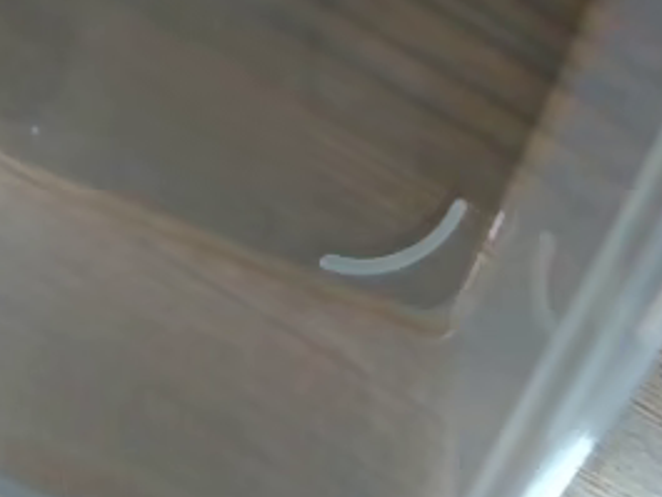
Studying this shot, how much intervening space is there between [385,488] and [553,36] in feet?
0.416

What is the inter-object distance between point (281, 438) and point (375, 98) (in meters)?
0.099

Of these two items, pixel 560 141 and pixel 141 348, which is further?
pixel 141 348

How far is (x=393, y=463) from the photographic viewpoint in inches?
8.84

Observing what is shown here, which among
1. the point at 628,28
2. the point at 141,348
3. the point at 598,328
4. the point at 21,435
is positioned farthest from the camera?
the point at 21,435

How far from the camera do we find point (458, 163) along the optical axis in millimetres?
195

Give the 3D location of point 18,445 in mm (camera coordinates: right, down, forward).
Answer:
(-101, 64, 253)

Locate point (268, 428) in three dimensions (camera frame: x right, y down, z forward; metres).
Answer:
(-0.018, 0.052, 0.230)

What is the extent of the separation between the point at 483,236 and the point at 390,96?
4.0 cm

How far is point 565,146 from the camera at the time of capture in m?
0.189

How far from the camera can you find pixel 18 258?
0.231 metres

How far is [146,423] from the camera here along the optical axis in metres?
0.239

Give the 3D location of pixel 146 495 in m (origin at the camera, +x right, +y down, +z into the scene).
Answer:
(-0.058, 0.078, 0.248)

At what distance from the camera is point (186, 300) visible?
22.3 cm

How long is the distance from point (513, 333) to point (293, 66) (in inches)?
3.35

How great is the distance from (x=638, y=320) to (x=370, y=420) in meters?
0.074

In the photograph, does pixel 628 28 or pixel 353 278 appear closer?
pixel 628 28

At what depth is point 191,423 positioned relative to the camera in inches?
9.26

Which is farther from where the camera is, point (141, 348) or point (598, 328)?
point (141, 348)

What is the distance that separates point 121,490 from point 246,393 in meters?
0.059

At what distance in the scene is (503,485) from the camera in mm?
219

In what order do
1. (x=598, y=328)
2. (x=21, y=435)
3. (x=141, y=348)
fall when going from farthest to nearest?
1. (x=21, y=435)
2. (x=141, y=348)
3. (x=598, y=328)

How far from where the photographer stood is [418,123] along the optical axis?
19.5 cm
